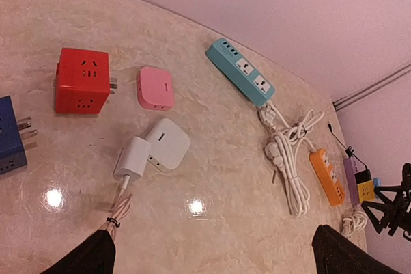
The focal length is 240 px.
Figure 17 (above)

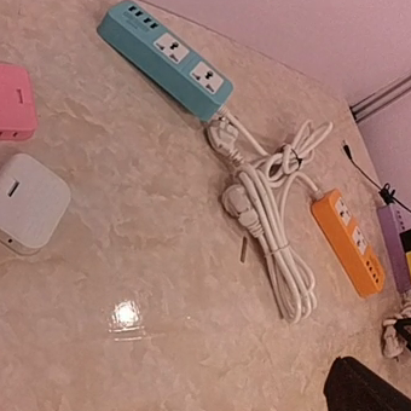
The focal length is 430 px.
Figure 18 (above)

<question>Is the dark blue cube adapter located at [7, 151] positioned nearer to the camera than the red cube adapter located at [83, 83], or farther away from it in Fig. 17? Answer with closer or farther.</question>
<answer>closer</answer>
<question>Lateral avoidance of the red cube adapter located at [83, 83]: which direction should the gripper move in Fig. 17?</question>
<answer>right</answer>
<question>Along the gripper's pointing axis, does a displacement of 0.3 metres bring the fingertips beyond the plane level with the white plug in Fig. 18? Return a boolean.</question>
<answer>true</answer>
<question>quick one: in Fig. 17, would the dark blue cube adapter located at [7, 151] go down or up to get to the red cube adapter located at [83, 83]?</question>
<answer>up</answer>
